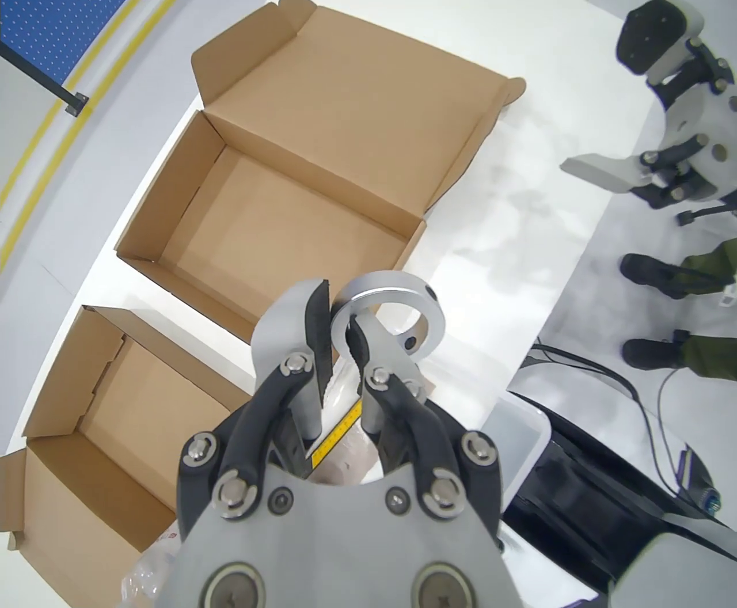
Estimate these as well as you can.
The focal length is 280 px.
Depth to the yellow ruled strip @ (339, 430), please. I need it in centimetres.
=> 34.3cm
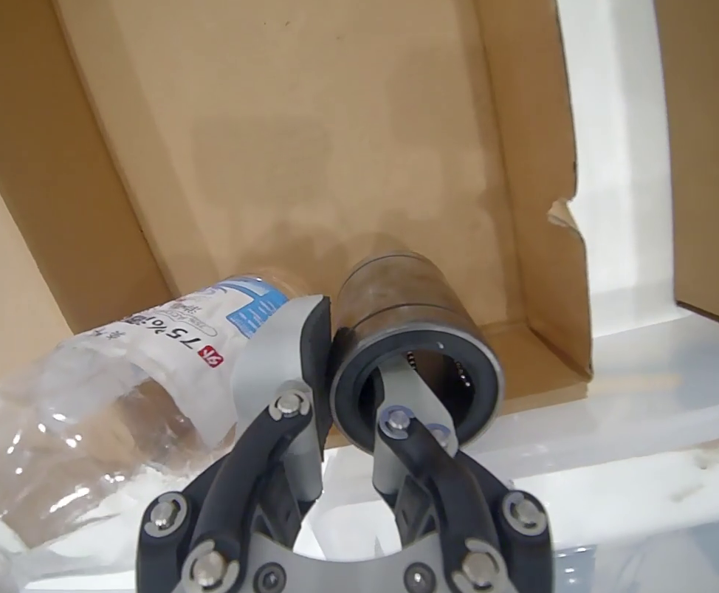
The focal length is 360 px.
Depth to the surface at (597, 458), please. I need it in centimetres.
=> 11.6cm
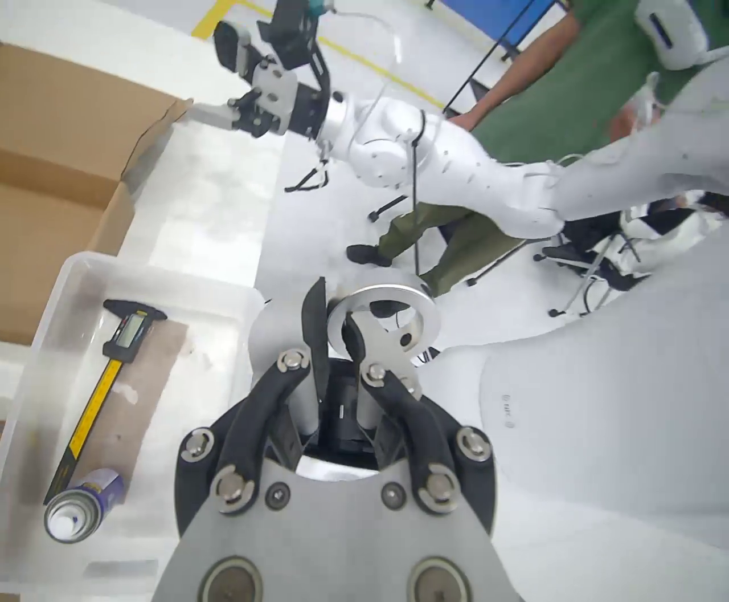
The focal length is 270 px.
Depth to the surface at (593, 421), please. I need it in centimetres.
=> 26.3cm
